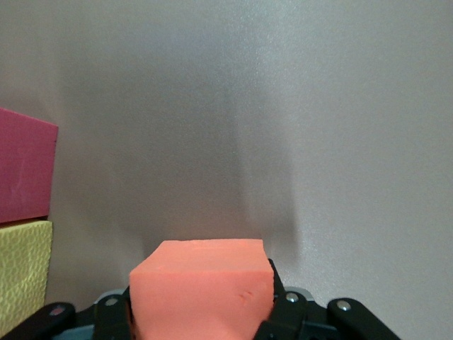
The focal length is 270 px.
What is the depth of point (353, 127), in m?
0.172
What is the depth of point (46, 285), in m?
0.178
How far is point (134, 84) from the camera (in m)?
0.181
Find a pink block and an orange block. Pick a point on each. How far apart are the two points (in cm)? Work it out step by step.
Pink block: pixel (27, 137), depth ≈ 15.7 cm
Orange block: pixel (203, 290), depth ≈ 10.9 cm
Offset in the image plane ≈ 12.5 cm
Depth offset = 15.7 − 10.9 = 4.8 cm
Straight-line distance = √(offset in the image plane² + depth offset²) = √(12.5² + 4.8²) = 13.4 cm
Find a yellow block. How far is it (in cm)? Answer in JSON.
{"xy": [25, 240], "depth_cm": 15.7}
